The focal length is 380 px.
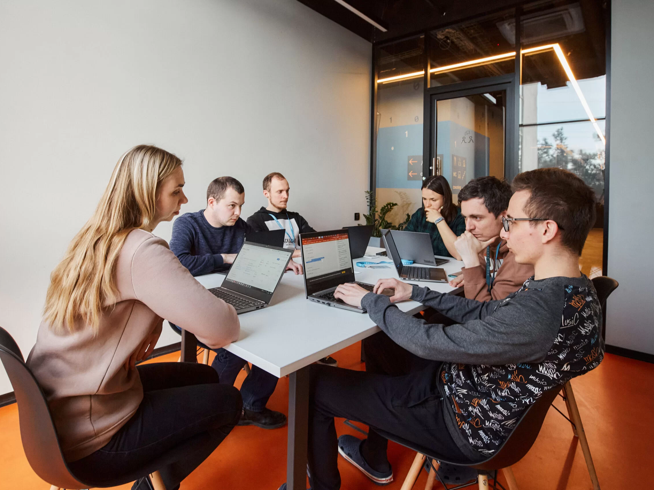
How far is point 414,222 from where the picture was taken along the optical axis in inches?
135

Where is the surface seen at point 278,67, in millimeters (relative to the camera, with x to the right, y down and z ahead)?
(-485, -1782, 3845)

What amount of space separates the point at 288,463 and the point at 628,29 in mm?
3886

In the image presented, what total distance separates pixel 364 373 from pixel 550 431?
1408mm

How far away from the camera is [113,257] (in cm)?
102

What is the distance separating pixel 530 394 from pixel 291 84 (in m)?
3.73

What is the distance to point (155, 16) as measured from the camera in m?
2.84

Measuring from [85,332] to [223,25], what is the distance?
315 cm

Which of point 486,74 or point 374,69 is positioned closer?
point 486,74

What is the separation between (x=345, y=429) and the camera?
211 cm

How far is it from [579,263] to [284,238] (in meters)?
1.73

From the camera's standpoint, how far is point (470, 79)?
4.27m

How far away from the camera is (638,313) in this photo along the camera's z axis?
123 inches

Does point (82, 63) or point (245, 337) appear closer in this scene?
point (245, 337)

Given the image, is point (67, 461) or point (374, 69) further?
point (374, 69)

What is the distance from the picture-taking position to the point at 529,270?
1.56m

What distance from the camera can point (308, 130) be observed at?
4.24 meters

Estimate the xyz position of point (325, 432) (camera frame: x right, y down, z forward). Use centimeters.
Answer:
(-1, 65, 134)

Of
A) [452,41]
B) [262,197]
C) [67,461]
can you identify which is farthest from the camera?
[452,41]

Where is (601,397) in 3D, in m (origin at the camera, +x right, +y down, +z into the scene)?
(1.76, 0.98, 2.51)

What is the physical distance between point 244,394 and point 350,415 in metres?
1.05

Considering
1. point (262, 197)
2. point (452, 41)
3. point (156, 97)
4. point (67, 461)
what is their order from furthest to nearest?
1. point (452, 41)
2. point (262, 197)
3. point (156, 97)
4. point (67, 461)

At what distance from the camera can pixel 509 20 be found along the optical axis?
13.1ft
